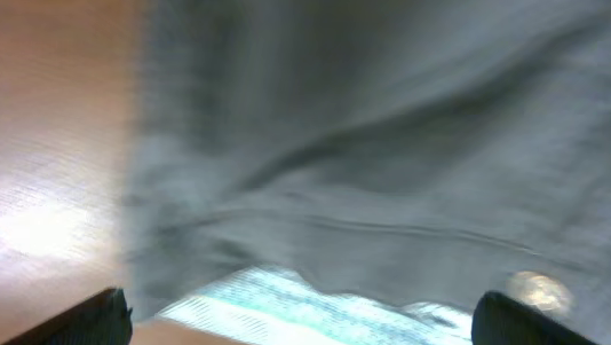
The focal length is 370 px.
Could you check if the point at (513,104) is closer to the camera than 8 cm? No
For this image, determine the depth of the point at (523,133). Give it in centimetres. 16.7 cm
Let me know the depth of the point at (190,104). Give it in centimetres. 19.3 cm
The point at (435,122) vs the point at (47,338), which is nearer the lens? The point at (47,338)
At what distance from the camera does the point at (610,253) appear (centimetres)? 16.7 cm
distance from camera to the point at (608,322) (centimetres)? 17.1 cm
